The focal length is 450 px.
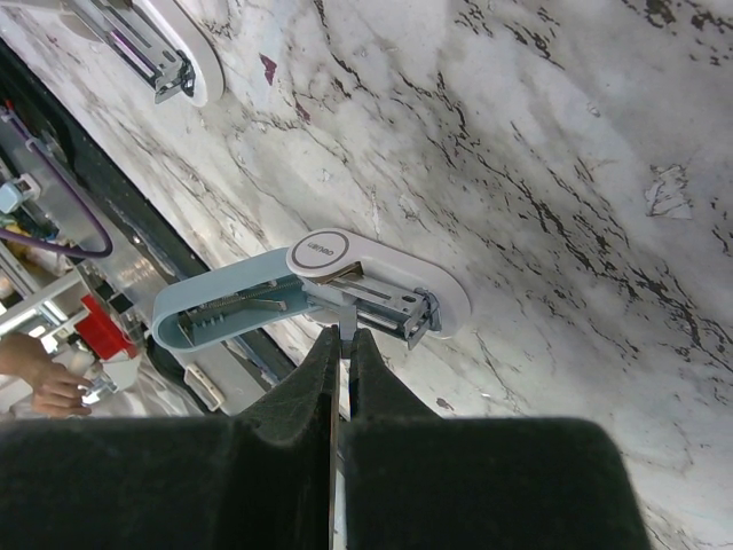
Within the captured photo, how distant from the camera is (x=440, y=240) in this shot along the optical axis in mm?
136

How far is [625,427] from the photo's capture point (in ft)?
0.43

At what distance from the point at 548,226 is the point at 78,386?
3.423 ft

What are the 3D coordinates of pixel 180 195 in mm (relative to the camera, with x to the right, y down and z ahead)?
(-114, -50, 269)

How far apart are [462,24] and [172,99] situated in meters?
0.15

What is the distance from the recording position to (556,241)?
0.354 feet

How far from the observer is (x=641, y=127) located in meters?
0.08

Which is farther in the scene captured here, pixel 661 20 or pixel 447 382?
pixel 447 382

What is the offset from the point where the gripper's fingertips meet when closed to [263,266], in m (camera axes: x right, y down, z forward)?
(-0.033, -0.024, 0.015)

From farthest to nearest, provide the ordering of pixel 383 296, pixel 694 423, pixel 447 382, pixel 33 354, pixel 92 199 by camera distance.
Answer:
pixel 33 354 > pixel 92 199 > pixel 447 382 > pixel 383 296 > pixel 694 423

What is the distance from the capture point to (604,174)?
0.295ft

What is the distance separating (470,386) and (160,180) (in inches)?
8.73

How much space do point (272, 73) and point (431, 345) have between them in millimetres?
113

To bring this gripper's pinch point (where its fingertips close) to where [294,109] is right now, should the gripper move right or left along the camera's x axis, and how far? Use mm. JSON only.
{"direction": "left", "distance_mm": 18}

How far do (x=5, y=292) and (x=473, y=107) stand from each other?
94.38 inches

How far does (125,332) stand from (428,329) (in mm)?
986

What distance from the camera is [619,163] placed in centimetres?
8.7

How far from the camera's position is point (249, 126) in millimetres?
169

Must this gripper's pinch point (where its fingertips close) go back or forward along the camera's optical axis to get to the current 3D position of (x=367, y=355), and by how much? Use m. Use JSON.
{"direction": "back", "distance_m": 0.035}

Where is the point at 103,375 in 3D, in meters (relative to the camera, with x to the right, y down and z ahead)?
(-0.658, 0.239, 1.098)

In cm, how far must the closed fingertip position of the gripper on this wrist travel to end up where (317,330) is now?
10.4

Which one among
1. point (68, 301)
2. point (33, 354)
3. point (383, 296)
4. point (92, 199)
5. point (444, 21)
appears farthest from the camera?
point (68, 301)

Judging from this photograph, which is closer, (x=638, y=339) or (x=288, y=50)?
(x=638, y=339)

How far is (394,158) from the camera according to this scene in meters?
0.13

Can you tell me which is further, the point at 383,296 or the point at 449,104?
the point at 383,296

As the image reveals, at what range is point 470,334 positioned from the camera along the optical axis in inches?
6.14

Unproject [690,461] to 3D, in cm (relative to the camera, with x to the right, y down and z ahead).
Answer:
(8.8, 5.1, 12.3)
